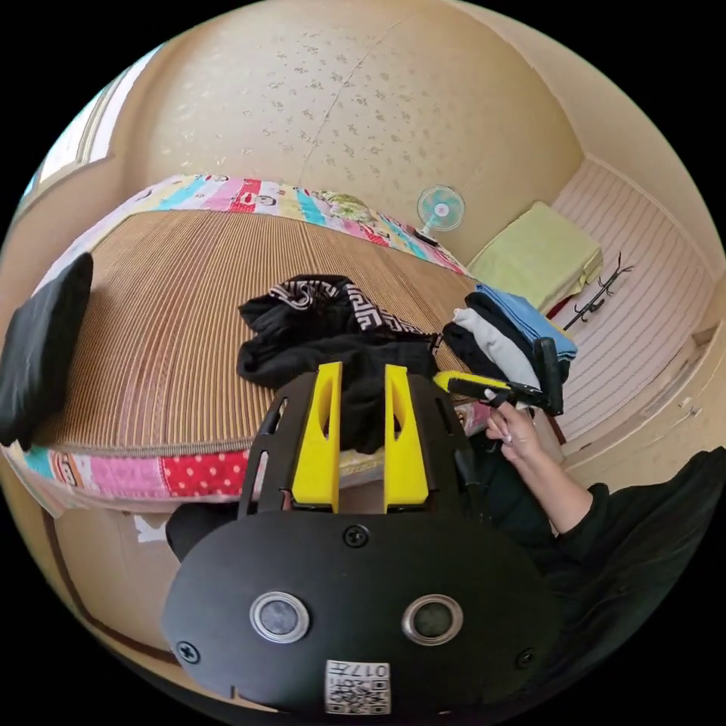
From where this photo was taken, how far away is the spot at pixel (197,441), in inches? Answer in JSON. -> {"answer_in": 7.3}
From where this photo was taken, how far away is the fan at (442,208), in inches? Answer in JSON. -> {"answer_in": 47.2}
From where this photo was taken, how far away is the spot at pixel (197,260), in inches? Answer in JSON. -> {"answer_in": 13.8}
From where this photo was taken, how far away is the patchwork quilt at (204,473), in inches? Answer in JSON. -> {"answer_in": 6.9}
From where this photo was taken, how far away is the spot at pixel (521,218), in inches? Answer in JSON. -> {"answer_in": 60.8}
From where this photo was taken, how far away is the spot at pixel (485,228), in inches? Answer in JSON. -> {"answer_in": 65.2}
